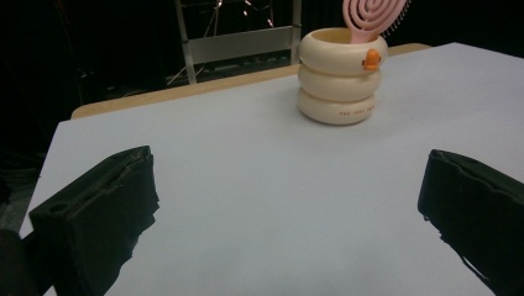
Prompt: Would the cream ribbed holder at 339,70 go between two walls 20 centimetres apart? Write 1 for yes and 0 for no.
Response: 1

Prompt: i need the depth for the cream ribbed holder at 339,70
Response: 29.7 centimetres

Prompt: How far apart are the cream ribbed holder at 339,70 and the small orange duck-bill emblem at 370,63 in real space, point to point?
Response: 3.2 centimetres

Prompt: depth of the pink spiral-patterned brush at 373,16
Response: 28.2 centimetres

